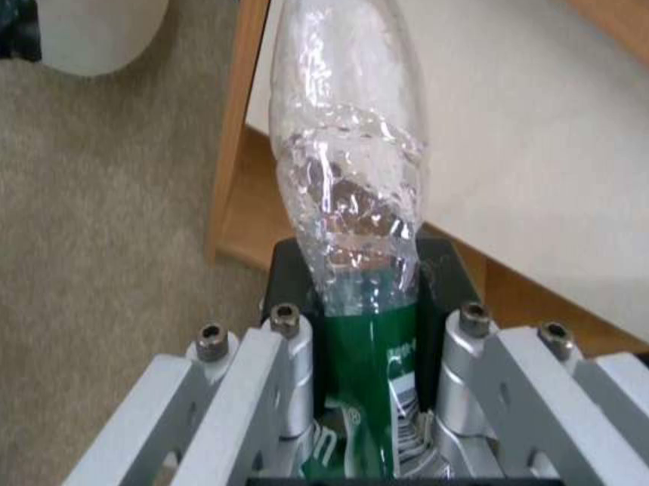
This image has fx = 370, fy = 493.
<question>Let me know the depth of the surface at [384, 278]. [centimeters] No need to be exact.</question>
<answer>10</answer>
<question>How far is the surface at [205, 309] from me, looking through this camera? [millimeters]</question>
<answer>481</answer>
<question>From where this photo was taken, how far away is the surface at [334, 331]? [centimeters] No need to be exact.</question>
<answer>10</answer>
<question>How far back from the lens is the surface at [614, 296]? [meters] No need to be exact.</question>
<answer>0.30</answer>
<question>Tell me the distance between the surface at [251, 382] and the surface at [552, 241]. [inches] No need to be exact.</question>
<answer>12</answer>
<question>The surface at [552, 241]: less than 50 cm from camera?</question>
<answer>yes</answer>
